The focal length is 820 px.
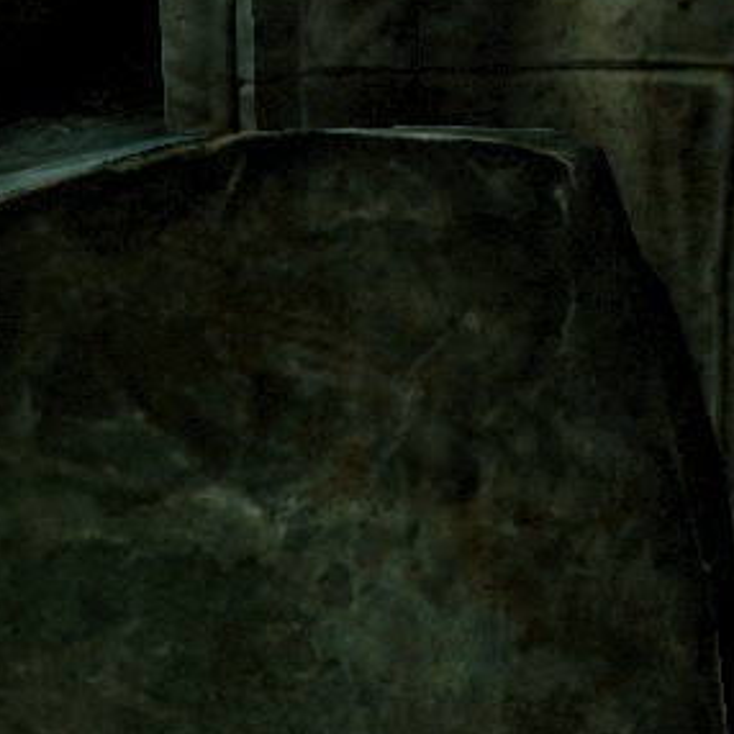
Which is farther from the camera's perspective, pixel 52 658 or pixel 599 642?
pixel 599 642

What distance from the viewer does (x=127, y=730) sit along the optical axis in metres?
0.95

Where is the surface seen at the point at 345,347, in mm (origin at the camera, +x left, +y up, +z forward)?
(23, 26, 917)

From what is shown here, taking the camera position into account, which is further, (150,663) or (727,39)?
(727,39)

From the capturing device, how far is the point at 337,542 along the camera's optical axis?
92cm

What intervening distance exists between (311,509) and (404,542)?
11 centimetres

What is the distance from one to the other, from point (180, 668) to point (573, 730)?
465mm

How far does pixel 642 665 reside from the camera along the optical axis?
1.00 meters

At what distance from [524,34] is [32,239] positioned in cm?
70

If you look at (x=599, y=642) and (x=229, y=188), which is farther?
(x=599, y=642)

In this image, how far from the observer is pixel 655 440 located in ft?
3.21

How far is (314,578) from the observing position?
36.4 inches

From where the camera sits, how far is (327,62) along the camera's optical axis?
40.3 inches

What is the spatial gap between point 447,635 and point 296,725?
20cm

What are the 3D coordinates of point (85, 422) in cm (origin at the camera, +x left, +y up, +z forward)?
(29, -5, 88)

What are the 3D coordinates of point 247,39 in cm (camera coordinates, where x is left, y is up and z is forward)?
(18, 50, 120)

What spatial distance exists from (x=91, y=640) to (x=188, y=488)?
0.64 feet

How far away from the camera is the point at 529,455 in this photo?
3.06ft

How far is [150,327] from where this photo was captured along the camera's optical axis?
891 millimetres

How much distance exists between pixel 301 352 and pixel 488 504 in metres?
0.27

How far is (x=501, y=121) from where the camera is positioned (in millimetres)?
1170
